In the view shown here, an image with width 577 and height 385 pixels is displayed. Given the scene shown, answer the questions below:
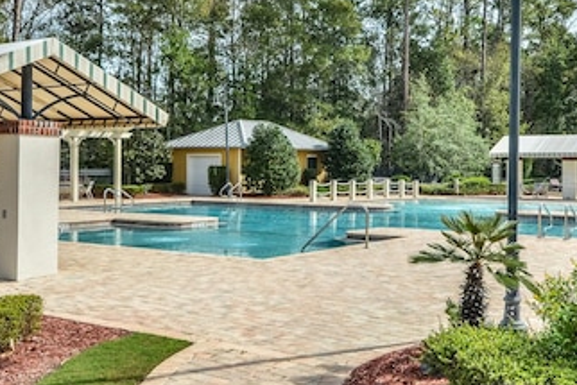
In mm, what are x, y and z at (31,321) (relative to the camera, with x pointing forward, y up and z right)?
(6920, -1223, -2440)

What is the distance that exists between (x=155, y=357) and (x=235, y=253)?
32.5 ft

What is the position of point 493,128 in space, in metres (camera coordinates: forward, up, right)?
(41.07, 3.86, 12.28)

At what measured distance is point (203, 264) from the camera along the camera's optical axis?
39.2 feet

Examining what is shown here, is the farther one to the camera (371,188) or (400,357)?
(371,188)

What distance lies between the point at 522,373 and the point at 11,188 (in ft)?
27.9

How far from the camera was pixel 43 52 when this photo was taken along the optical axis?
1035 cm

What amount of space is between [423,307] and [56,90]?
772 centimetres

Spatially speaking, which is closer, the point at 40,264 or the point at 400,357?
the point at 400,357

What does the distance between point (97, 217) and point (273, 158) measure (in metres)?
10.3

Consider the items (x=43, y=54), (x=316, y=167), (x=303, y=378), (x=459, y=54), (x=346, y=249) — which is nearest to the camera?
(x=303, y=378)

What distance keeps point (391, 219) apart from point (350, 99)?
2246 centimetres

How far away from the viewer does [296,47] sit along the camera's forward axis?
41371 millimetres

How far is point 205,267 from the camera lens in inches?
454

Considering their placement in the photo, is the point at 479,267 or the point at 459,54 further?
the point at 459,54

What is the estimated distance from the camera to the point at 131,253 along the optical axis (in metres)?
13.3

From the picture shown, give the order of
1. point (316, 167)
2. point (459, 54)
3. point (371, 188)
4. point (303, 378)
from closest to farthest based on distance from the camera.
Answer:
point (303, 378)
point (371, 188)
point (316, 167)
point (459, 54)

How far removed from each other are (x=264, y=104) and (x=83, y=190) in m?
13.5

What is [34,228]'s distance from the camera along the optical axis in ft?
35.0

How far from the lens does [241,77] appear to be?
143 ft

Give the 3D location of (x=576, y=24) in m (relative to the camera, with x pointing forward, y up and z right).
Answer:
(46.66, 11.60, 19.81)

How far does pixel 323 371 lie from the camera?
5825 millimetres

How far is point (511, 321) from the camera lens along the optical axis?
6372 mm
